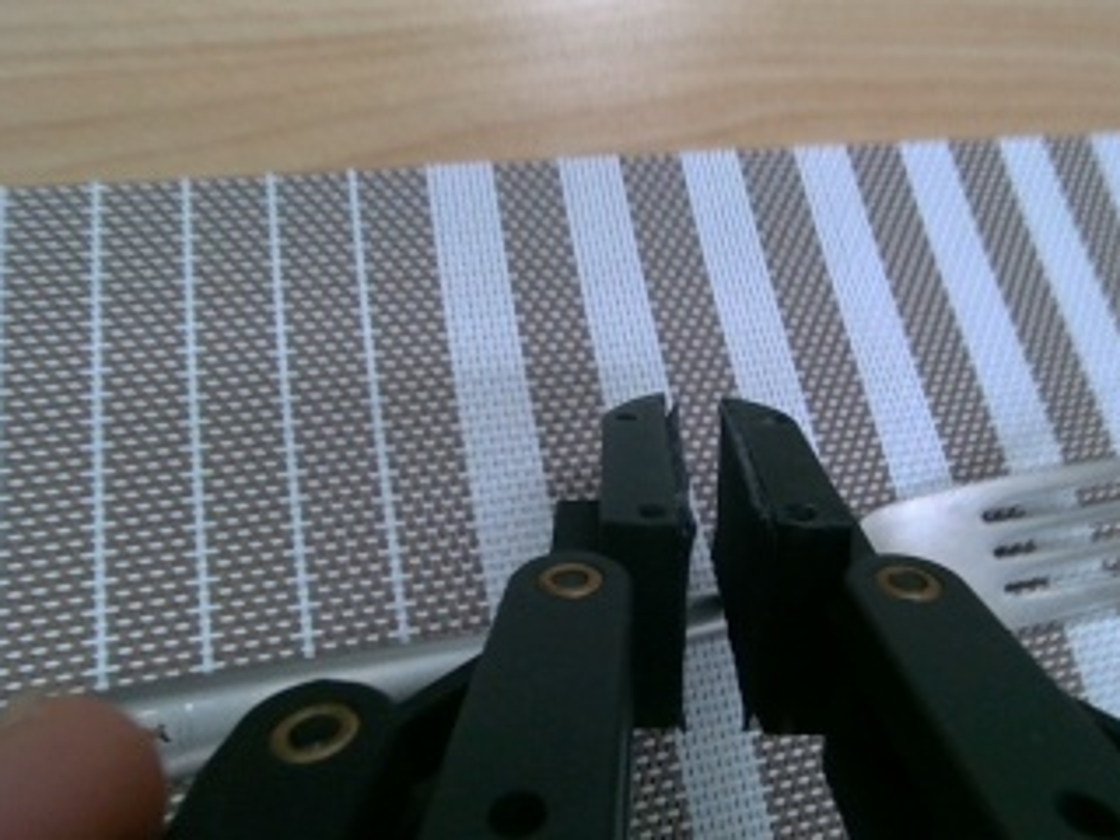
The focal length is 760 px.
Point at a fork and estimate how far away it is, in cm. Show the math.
Location: (1009, 530)
Edge pixels: (1074, 466), (1102, 606)
Apparent size = √((1102 − 1074)² + (606 − 466)²) = 143 px
Real size ≈ 2.4 cm
Depth = focal length × real size / apparent size = 760 × 2.4 / 143 = 12.8 cm
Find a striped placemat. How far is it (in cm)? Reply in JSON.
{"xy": [253, 386], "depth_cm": 11.3}
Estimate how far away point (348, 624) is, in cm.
10.6
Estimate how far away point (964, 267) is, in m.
0.143
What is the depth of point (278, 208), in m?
0.123
